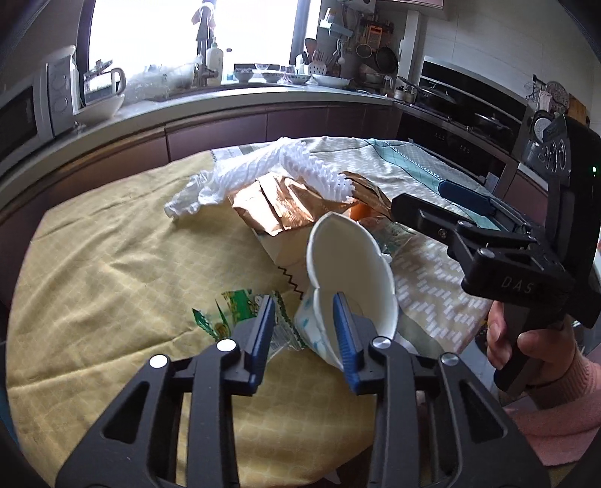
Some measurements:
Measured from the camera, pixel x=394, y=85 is 145.8 centimeters away.
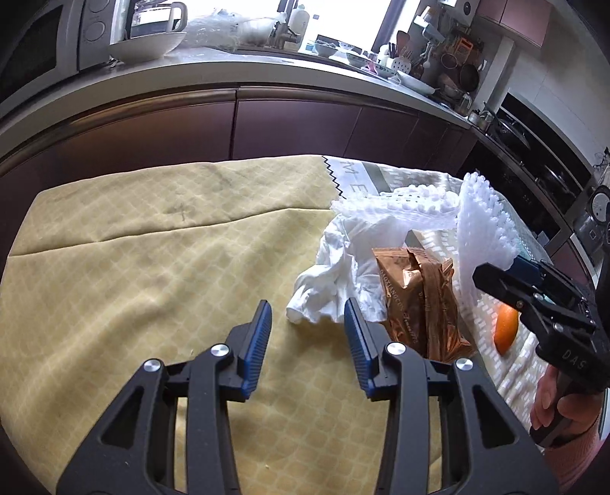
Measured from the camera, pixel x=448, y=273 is 16.4 centimeters away.
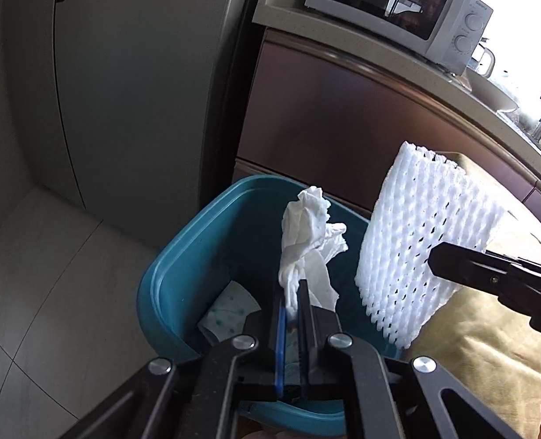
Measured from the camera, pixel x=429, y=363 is 6.0 centimeters away.
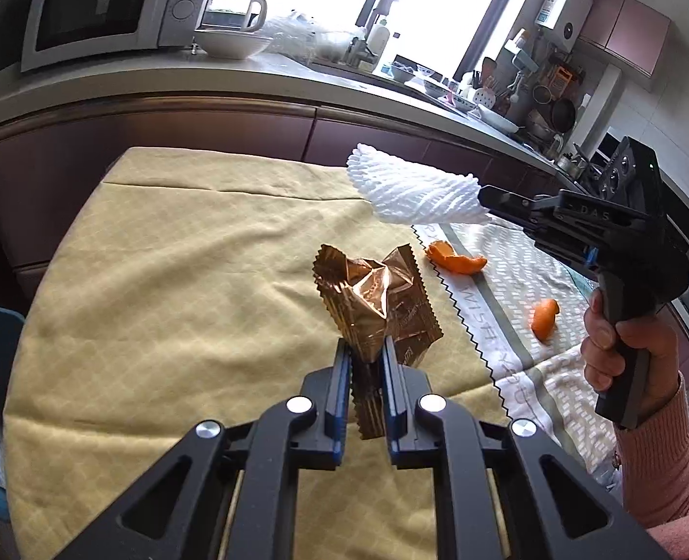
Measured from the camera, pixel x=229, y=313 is 18.8 centimeters away.
